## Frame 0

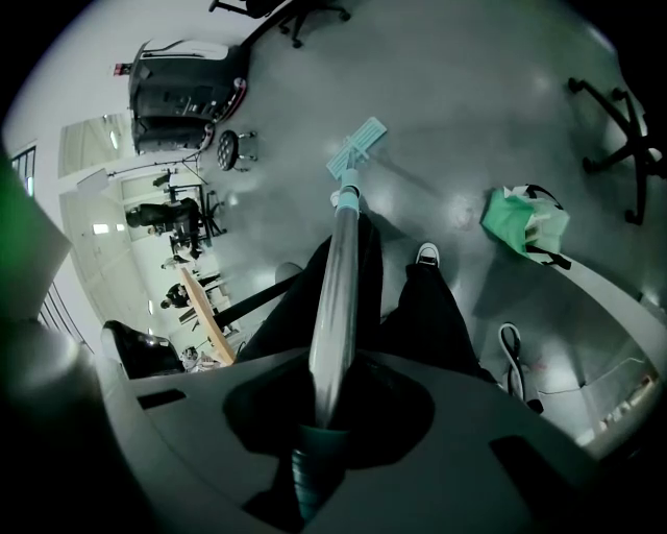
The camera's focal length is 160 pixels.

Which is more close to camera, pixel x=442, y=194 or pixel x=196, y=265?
pixel x=442, y=194

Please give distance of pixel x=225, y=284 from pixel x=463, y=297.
~346.1cm

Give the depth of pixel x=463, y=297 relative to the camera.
~62.8cm

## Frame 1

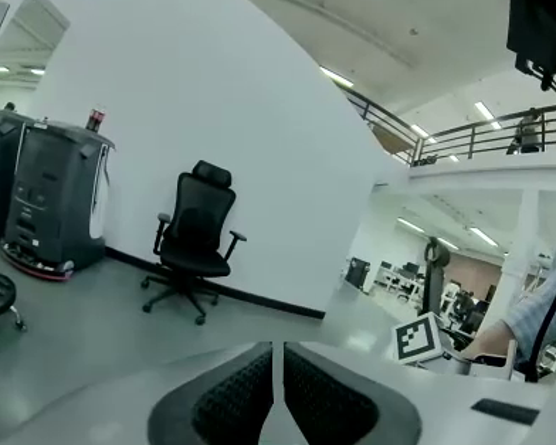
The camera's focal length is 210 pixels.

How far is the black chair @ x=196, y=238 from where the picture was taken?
~177.6cm

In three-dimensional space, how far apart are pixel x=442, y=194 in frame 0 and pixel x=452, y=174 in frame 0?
~9.6cm

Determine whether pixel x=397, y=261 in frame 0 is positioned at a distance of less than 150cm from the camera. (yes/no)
yes

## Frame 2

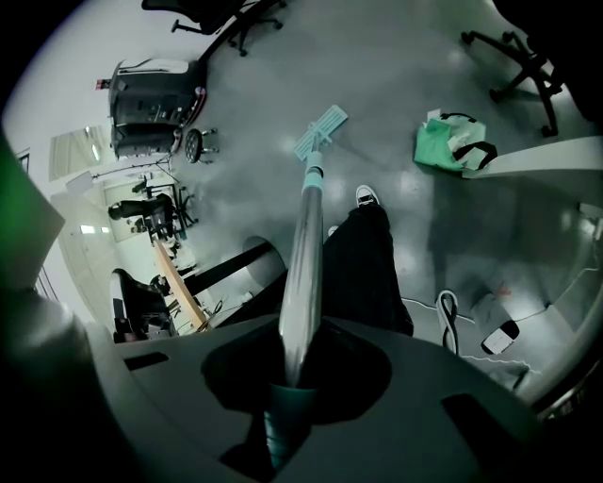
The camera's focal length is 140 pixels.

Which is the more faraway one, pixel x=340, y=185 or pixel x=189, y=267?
pixel x=189, y=267

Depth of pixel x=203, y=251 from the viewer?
~216.2cm

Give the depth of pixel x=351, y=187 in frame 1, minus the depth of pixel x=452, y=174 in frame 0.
173.7cm

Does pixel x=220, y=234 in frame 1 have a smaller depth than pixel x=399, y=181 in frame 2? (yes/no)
no

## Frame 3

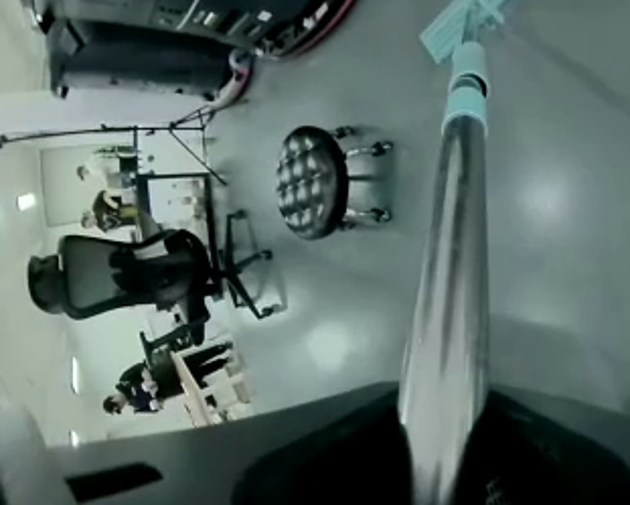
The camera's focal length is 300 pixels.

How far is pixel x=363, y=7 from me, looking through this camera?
~89.7cm

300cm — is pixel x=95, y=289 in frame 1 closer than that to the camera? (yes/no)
yes

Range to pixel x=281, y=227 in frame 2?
~104.4cm

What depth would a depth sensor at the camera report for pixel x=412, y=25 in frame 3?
~74.9cm

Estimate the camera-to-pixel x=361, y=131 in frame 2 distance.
~57.5cm

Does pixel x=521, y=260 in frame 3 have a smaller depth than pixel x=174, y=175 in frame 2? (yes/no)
yes

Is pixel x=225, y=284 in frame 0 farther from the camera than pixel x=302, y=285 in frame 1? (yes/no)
yes

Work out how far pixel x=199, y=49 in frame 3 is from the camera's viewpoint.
~149.5cm

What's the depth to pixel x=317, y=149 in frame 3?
~85.8cm

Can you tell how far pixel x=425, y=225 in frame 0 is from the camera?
~63.9cm

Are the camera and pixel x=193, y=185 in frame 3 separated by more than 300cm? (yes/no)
no

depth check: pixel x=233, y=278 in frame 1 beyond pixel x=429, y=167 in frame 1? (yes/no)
no

